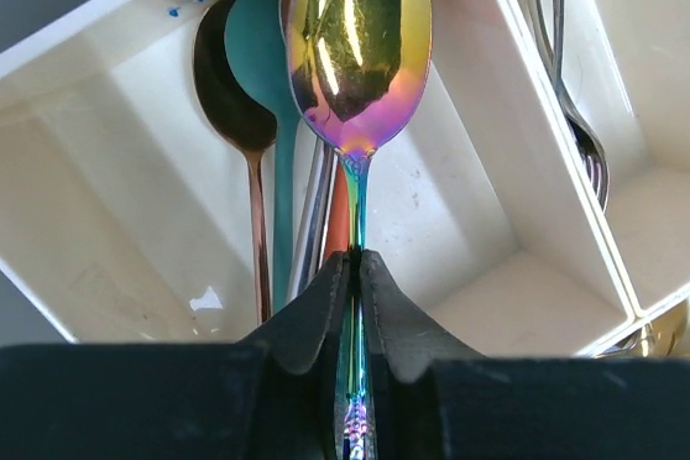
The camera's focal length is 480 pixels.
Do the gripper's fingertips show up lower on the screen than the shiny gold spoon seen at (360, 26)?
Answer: Yes.
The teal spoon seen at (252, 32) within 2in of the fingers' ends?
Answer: no
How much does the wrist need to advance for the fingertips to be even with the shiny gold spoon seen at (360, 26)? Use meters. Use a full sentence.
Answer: The forward offset of the shiny gold spoon seen at (360, 26) from the gripper's fingertips along the gripper's axis is 0.032m.
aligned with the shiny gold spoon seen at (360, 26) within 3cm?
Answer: no
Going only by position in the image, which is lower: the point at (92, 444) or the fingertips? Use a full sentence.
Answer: The point at (92, 444) is lower in the image.
